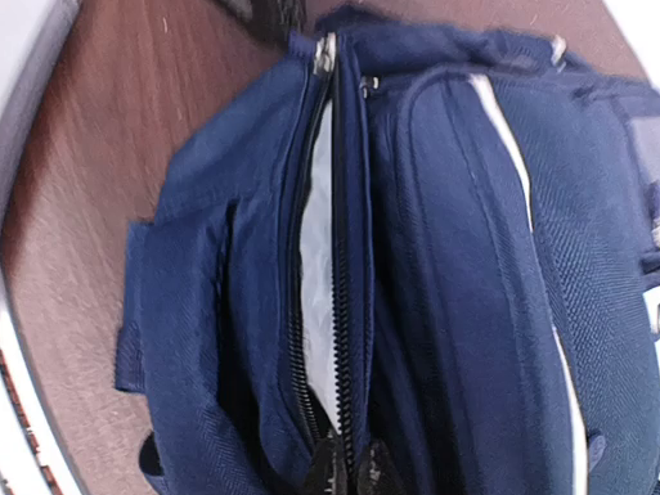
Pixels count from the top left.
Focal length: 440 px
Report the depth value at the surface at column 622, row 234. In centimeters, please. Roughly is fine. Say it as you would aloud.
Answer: nineteen centimetres
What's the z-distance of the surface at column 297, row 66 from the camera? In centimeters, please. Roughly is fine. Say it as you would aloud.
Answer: sixteen centimetres
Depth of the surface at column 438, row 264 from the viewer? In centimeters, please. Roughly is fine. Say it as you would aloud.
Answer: fourteen centimetres
